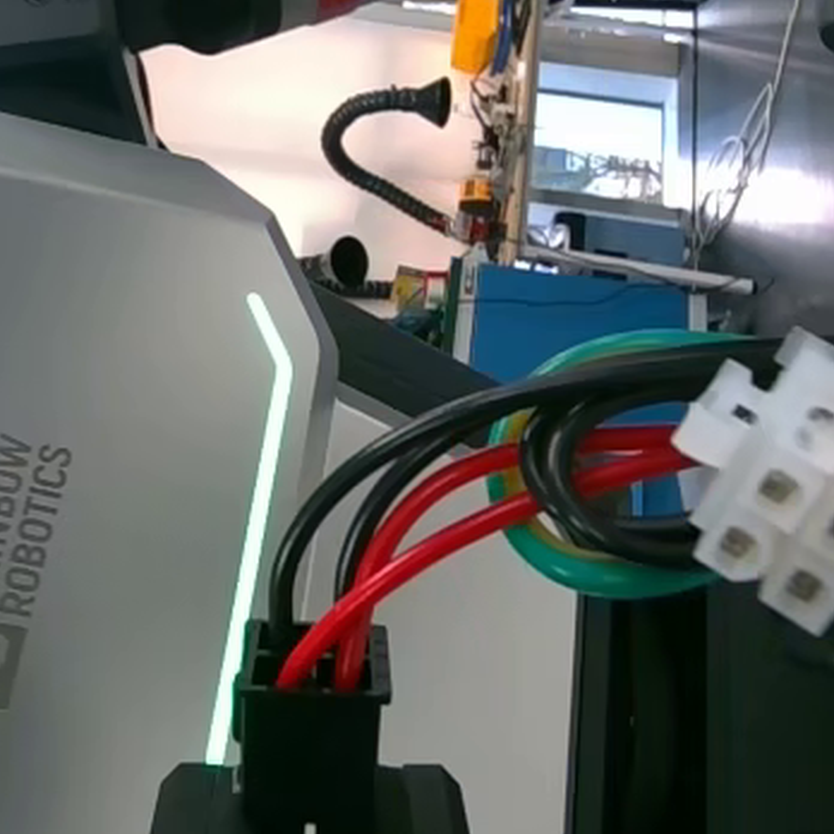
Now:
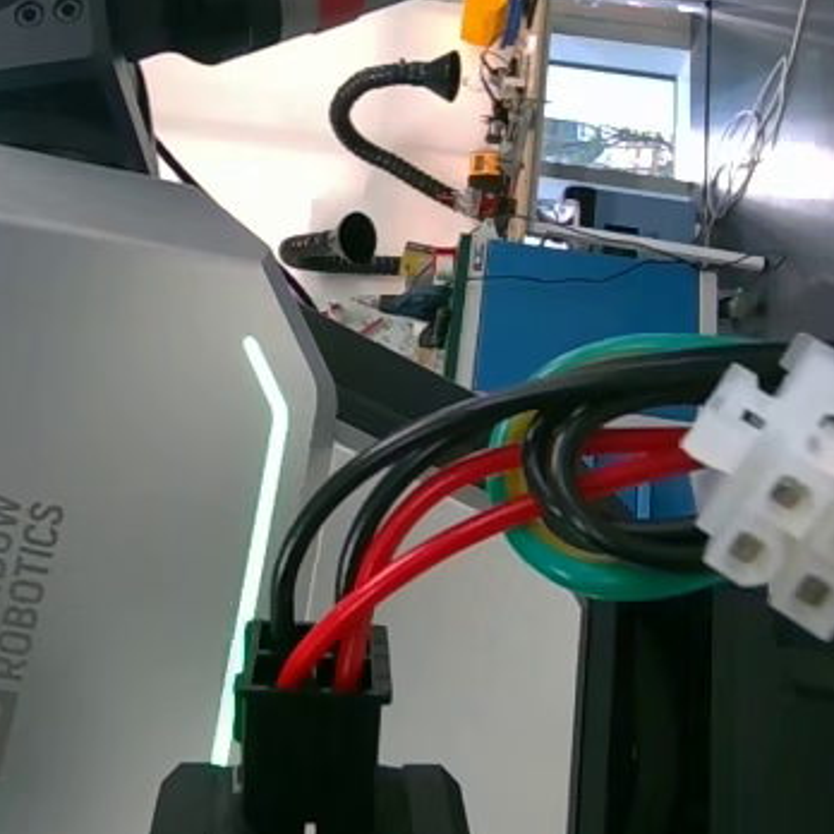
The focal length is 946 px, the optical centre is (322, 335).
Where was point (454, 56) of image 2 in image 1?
[444, 82]
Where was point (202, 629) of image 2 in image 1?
[207, 572]
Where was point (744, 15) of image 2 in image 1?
[729, 44]
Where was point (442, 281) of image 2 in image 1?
[433, 304]
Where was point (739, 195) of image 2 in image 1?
[727, 220]
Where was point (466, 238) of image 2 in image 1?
[457, 261]
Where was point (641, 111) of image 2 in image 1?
[629, 139]
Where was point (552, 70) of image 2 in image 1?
[541, 98]
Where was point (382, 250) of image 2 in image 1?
[373, 274]
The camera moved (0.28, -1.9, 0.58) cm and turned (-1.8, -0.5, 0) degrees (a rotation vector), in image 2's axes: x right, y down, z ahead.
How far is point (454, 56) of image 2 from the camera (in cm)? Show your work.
In image 1: (444, 82)
Lens distortion: small
Corrected for the turn = (444, 82) rotated by (1.8, 0.5, 0) degrees = (454, 50)
Parallax in y = 50 - 56 = -6 px, too small to triangulate
Estimated depth: about 303.2 cm
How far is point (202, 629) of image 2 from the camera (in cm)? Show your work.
In image 1: (207, 572)
Lens distortion: small
Corrected for the turn = (207, 572) rotated by (1.8, 0.5, 0) degrees = (216, 540)
Parallax in y = 540 - 629 = -89 px
Pixels from centre = 540 - 335 = 205 px
Depth = (focal length * move down - pixels from centre * move ahead) / parallax = (946 * (-1.9) - 205 * 0.58) / (-89) = (-1797.4 - 118.9) / (-89) = -1916.3 / (-89) = 21.5 cm
